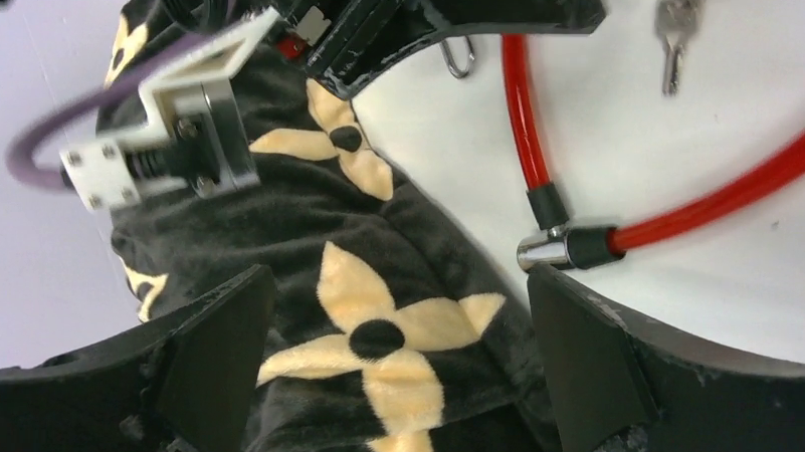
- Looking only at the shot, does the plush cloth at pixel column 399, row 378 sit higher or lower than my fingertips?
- lower
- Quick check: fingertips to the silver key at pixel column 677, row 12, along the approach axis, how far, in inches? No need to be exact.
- 4 in
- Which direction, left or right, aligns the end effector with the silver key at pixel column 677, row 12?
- right
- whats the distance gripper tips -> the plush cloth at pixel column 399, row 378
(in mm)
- 138 mm
